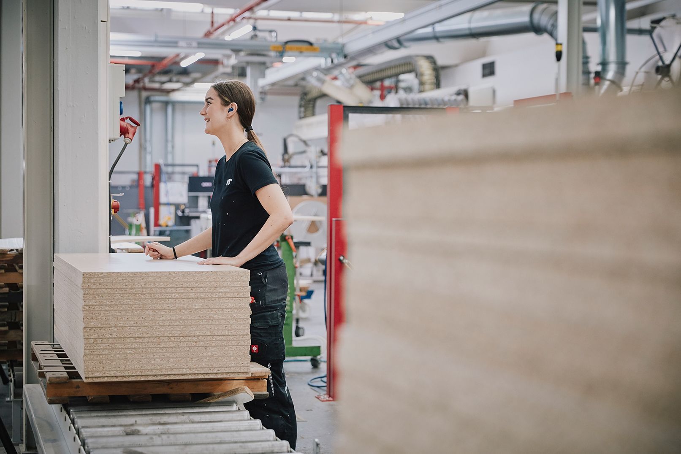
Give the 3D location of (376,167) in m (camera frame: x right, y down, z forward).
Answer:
(0.04, -0.07, 0.77)

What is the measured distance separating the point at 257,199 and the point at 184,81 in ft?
48.3

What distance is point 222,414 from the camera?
185 cm

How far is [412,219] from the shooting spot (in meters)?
0.72

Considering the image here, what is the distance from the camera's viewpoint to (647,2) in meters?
7.21

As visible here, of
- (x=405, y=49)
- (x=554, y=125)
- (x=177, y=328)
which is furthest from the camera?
(x=405, y=49)

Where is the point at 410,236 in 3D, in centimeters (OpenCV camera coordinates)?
(7, 1, 72)

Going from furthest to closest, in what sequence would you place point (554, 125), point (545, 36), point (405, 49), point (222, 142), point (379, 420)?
point (405, 49) > point (545, 36) > point (222, 142) > point (379, 420) > point (554, 125)

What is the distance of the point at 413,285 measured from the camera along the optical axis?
716mm

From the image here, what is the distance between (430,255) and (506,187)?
12 centimetres

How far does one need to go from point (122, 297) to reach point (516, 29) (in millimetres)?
6540

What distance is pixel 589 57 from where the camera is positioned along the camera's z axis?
7332mm

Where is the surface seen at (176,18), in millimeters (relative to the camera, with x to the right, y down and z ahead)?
(-2746, -3500, 11312)

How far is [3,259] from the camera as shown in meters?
3.90

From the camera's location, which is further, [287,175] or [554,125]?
[287,175]

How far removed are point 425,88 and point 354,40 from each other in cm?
187

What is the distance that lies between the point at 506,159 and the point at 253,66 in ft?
36.1

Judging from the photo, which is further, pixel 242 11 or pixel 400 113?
pixel 242 11

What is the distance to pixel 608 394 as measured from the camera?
1.77 feet

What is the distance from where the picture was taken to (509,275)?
61 centimetres

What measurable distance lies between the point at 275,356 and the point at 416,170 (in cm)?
176

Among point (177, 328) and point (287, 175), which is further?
point (287, 175)

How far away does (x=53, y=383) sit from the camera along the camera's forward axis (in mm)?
1973
